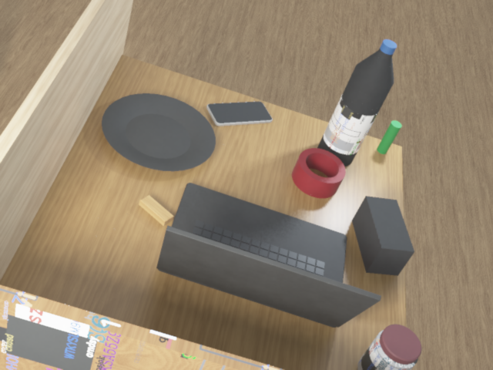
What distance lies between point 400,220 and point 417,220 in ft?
4.666

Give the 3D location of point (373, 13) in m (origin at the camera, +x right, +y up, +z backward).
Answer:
(0.711, 0.962, -3.933)

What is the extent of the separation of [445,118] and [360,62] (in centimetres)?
203.4

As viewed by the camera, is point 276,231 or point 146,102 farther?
point 146,102

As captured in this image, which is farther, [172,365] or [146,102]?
[146,102]

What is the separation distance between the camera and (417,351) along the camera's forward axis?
1152mm

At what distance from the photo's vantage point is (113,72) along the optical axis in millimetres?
1617

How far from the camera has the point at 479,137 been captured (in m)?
3.339

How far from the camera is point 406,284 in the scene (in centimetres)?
252.1

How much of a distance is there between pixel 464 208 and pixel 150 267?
199.1 cm

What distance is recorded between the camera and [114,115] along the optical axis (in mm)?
1493

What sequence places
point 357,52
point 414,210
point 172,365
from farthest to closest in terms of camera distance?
point 357,52
point 414,210
point 172,365

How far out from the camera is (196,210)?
1367 millimetres

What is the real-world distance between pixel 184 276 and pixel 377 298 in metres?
0.354

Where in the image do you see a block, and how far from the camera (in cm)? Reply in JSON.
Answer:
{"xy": [155, 210], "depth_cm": 133.4}

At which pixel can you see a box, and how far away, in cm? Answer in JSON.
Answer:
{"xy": [382, 236], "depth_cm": 136.5}

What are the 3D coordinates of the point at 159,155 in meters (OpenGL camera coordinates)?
(-0.182, 0.062, -1.459)

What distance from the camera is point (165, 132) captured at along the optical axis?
4.973ft

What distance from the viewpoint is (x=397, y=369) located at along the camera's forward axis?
1146 mm
